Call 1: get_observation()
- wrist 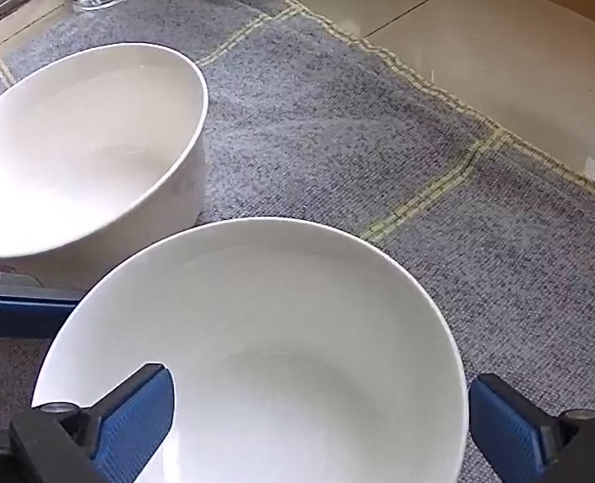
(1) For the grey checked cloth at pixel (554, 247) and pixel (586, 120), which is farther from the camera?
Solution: pixel (586, 120)
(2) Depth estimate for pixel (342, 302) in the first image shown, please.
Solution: about 15.9 centimeters
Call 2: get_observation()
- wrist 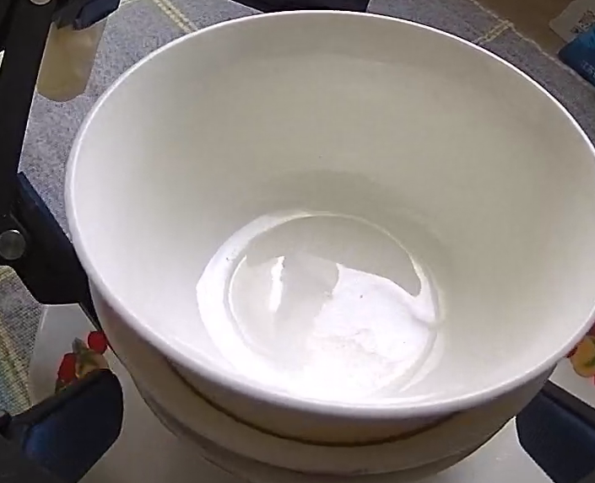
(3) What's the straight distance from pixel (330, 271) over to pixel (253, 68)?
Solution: about 5.2 centimeters
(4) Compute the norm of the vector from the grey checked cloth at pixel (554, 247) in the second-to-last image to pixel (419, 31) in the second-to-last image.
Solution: about 15.2 centimeters
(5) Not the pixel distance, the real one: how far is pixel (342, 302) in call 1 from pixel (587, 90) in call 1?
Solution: about 19.0 centimeters
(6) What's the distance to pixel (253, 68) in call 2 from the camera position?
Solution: about 14.8 centimeters
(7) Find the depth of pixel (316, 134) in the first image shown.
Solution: about 27.4 centimeters
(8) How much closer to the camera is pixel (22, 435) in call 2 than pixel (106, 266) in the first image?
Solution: 10.8 centimeters
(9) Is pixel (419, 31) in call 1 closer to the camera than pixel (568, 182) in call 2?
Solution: no
